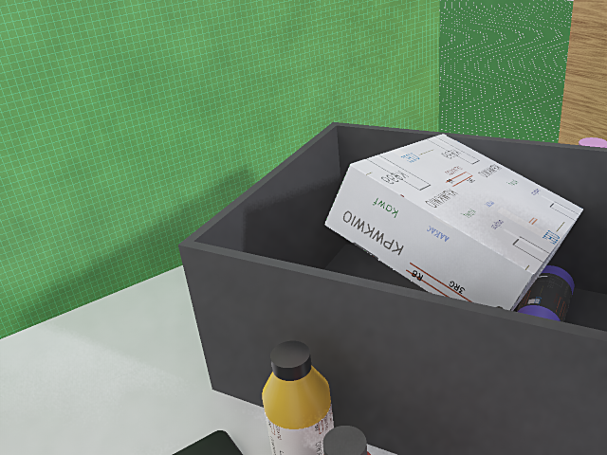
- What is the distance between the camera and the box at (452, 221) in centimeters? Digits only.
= 48.0
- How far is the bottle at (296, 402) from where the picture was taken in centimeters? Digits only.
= 46.3
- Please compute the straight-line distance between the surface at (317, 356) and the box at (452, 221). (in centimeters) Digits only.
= 15.8
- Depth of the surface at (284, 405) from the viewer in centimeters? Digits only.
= 46.4
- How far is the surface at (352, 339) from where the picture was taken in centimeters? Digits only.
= 49.0
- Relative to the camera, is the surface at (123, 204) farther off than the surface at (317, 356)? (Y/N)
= Y
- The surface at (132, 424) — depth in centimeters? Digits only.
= 59.2
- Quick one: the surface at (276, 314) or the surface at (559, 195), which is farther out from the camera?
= surface at (559, 195)
